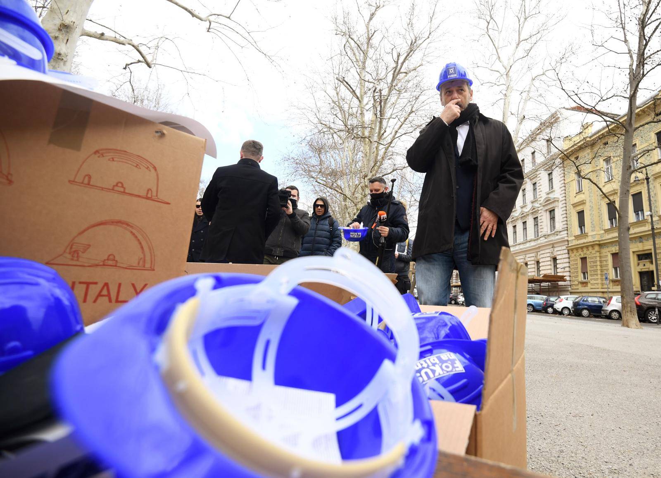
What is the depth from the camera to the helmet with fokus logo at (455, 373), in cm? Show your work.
Edge pixels: (415, 372), (483, 372)
True size across the line of sight ≈ 15.7 cm
Size in pixels = 483 - 415 = 68 px
Focal length ≈ 370 px
Distance from the camera = focal length * true size / size in pixels = 370 * 15.7 / 68 = 85.4 cm
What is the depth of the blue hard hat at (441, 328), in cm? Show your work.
Edge pixels: (417, 331), (465, 327)
True size across the line of sight ≈ 14.7 cm
Size in pixels = sqrt((465 - 417)^2 + (331 - 327)^2) = 48 px
Distance from the camera = focal length * true size / size in pixels = 370 * 14.7 / 48 = 113.3 cm
